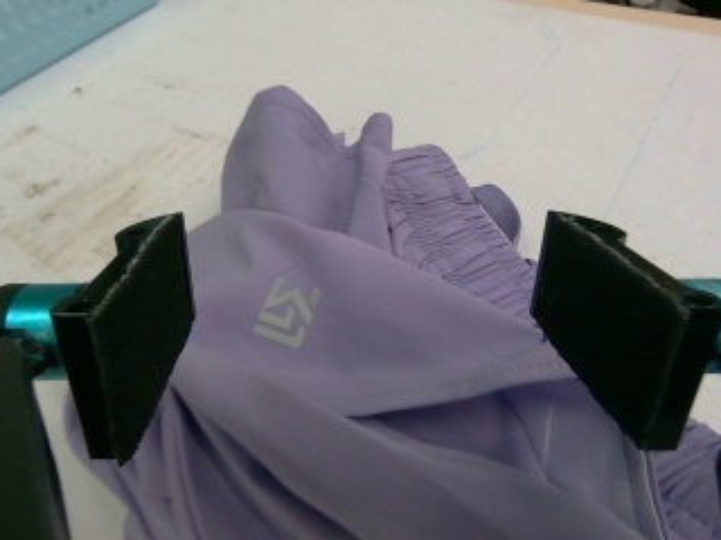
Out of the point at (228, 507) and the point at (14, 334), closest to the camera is the point at (14, 334).
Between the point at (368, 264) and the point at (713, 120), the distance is 9.2 inches.
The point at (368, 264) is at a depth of 6.4 inches.
